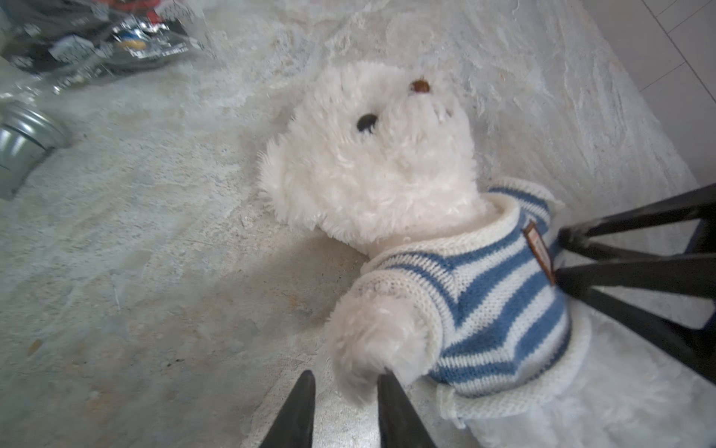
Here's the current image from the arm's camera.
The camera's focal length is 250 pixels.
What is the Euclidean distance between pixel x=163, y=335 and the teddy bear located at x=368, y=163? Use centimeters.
15.8cm
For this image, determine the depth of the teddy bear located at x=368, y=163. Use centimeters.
14.5cm
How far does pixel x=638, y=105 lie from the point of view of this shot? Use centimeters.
43.3cm
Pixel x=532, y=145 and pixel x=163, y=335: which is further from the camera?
pixel x=532, y=145
